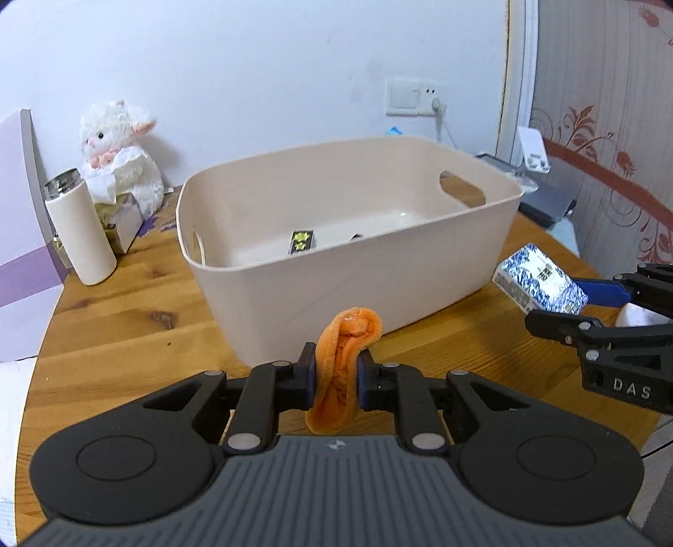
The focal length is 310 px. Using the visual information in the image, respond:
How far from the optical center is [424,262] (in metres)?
0.22

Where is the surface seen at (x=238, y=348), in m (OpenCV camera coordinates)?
(-0.073, 0.054, 0.217)

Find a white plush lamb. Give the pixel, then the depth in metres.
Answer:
[120, 156], 0.401 metres

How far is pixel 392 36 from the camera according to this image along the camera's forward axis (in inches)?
21.40

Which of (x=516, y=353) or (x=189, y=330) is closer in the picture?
(x=516, y=353)

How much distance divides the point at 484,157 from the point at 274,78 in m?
0.60

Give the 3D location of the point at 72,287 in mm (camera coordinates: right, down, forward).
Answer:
(-390, 18, 337)

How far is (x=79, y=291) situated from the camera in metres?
0.33

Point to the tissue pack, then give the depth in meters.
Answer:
(541, 284), 0.176 meters

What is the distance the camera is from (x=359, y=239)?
0.586 feet

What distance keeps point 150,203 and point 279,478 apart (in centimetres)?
55.5

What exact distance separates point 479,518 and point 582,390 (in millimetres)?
276

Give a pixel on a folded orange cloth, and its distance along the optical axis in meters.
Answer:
(343, 370), 0.129 meters

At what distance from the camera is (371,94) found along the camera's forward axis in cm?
62.3

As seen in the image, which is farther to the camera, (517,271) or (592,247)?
(592,247)

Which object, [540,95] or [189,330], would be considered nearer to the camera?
[189,330]

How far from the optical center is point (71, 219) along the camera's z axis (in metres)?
0.28

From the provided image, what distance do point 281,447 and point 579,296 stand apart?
0.688 ft

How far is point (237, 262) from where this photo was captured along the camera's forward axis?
0.36 m

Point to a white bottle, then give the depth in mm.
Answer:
[80, 227], 294 mm

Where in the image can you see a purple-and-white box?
(21, 236)

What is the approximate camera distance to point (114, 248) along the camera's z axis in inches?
15.00

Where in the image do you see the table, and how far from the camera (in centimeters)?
(126,337), 27.4 centimeters
